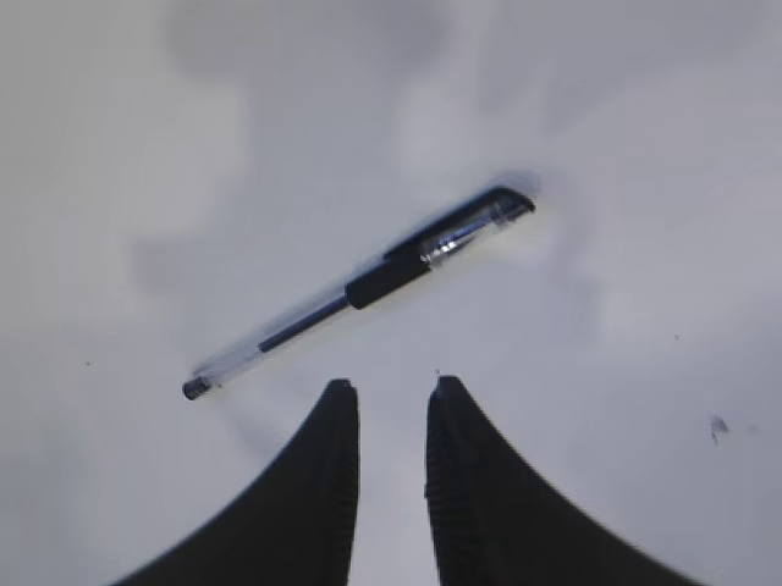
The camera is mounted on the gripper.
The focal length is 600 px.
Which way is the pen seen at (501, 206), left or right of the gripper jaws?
Easy: right.
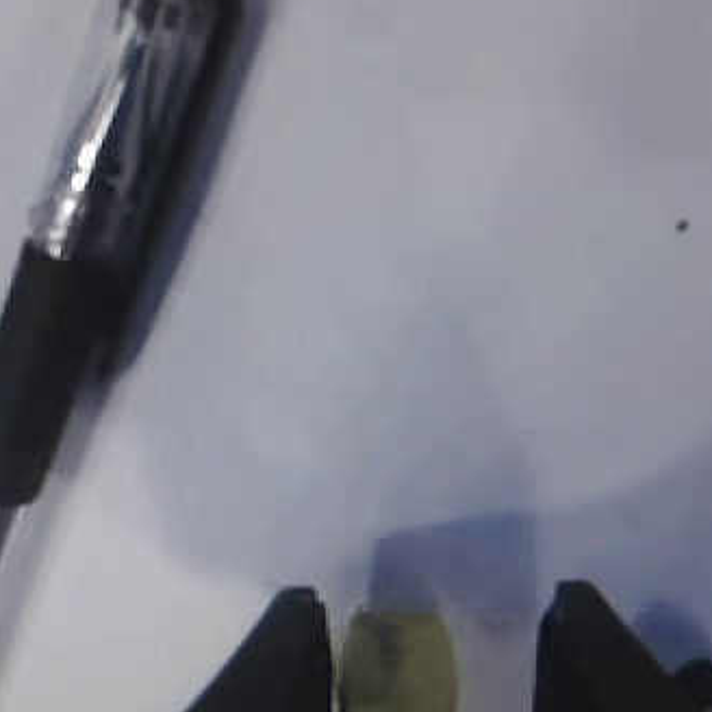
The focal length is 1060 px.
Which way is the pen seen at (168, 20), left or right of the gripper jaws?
Easy: left.
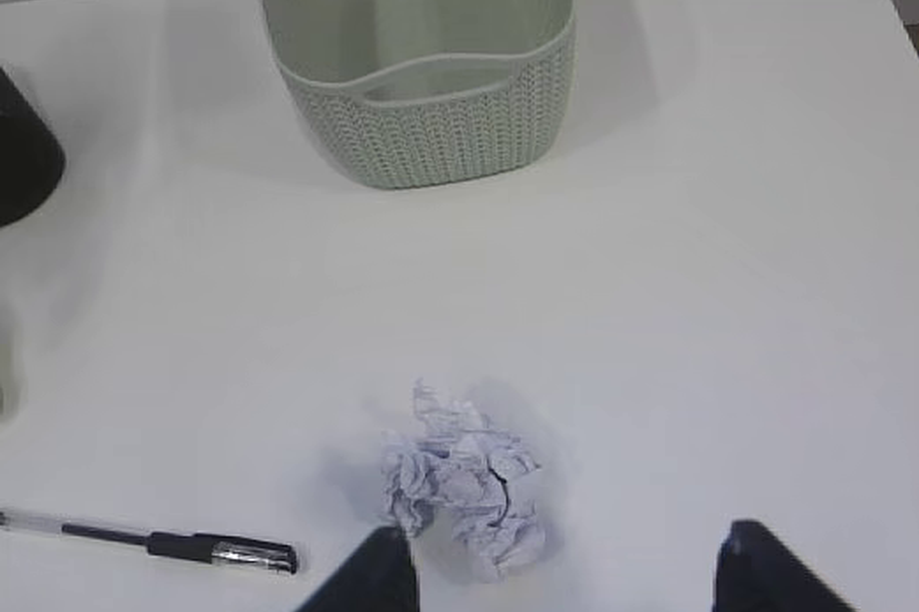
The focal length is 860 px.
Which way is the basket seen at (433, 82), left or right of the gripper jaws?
Easy: left.
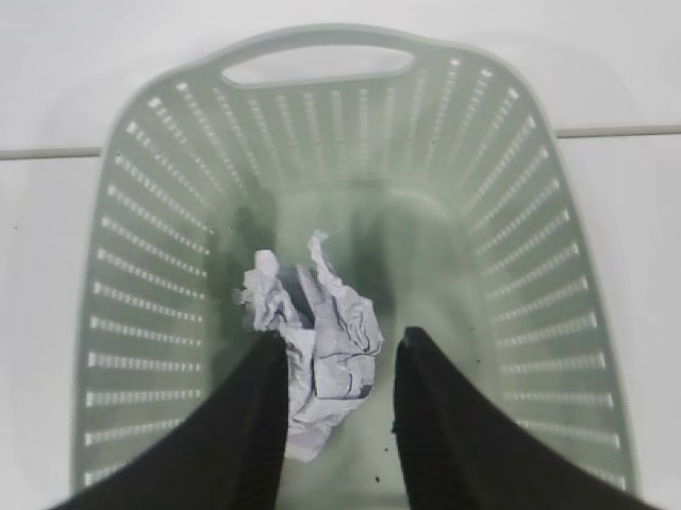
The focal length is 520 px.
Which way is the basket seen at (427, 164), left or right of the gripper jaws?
Easy: right.
